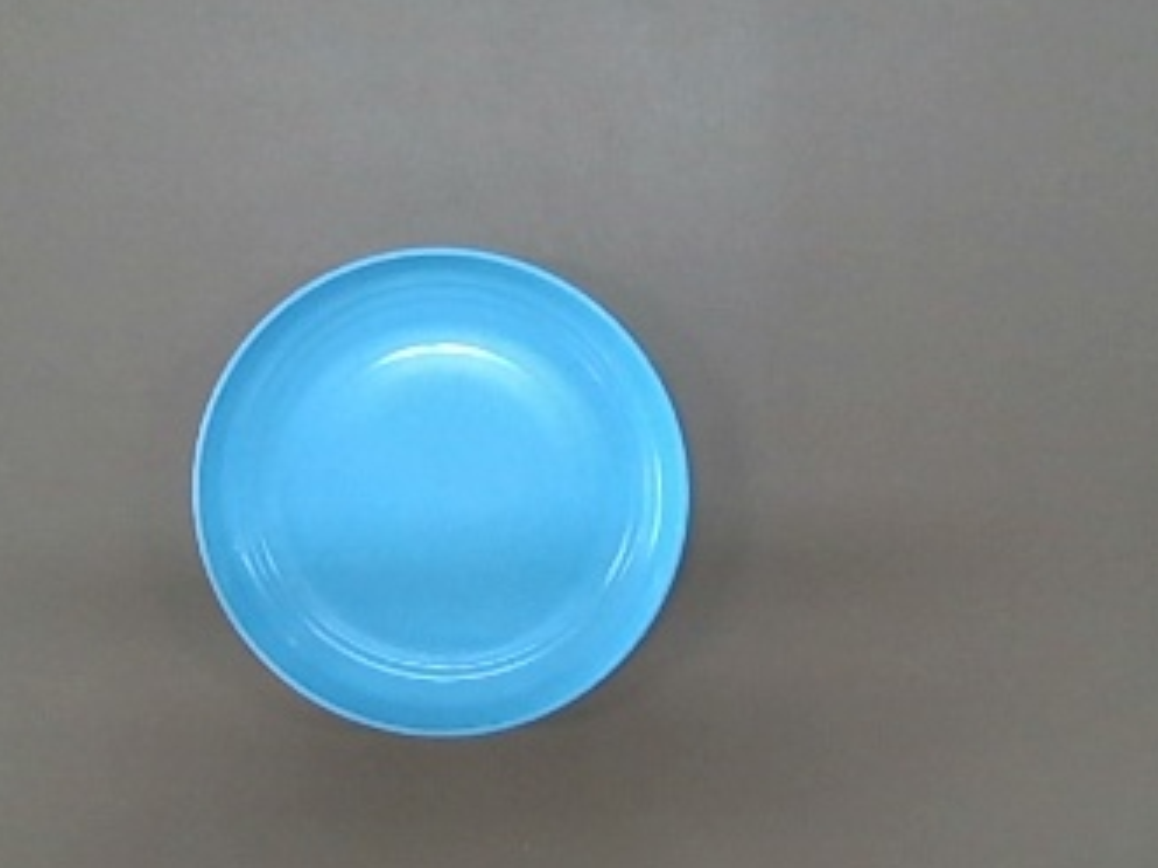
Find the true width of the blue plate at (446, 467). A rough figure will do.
Roughly 20 centimeters.
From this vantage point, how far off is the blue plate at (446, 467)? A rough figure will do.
56 centimeters, roughly.
